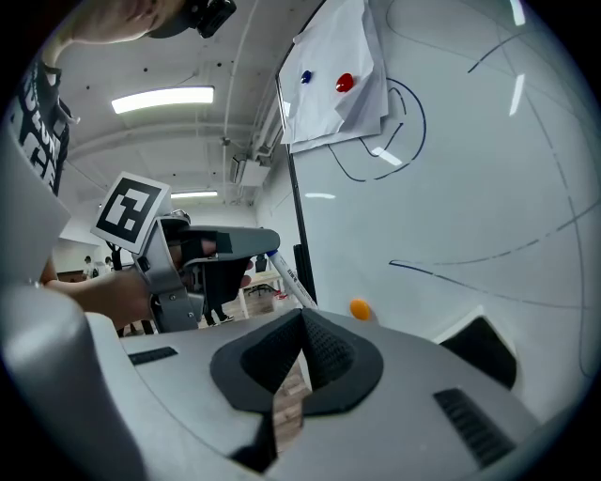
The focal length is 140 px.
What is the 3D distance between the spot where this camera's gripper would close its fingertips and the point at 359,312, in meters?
0.102

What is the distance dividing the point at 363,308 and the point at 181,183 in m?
4.671

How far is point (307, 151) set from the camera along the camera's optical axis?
227 mm

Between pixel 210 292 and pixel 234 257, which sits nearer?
pixel 234 257

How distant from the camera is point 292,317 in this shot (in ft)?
0.293

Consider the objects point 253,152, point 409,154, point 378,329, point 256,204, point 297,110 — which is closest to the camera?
point 378,329

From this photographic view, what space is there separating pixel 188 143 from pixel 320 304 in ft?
11.471

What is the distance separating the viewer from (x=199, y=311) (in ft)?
0.353

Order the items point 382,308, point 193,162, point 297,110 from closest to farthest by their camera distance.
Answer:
point 382,308 < point 297,110 < point 193,162

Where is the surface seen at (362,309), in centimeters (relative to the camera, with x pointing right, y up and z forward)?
(7.3, -8.6, 15.6)

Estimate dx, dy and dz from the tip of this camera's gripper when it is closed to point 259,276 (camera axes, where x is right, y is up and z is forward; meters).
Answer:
(-0.808, -0.651, 2.491)

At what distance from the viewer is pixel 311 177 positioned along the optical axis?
8.98 inches

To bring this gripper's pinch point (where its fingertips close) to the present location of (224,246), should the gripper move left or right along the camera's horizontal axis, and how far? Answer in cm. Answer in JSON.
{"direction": "left", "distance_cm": 6.5}

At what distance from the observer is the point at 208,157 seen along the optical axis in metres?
2.555

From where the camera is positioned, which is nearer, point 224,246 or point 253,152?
point 224,246

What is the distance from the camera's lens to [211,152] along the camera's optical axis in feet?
8.049

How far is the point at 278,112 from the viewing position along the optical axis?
140.9 cm

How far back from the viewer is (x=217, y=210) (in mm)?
4050

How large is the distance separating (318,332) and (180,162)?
4051 millimetres

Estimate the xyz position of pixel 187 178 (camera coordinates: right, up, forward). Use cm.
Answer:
(-297.9, 160.4, 290.8)

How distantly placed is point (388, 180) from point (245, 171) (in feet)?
10.173

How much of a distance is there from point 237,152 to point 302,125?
3142mm

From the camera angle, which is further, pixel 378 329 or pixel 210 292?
pixel 210 292

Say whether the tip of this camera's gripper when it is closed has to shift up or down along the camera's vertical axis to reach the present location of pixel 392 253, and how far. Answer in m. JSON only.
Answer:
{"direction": "up", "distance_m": 0.040}

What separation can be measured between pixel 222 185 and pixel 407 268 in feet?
14.202

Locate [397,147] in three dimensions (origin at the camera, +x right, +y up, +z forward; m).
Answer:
(0.089, 0.086, 0.104)

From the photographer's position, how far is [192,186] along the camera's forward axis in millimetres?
3243
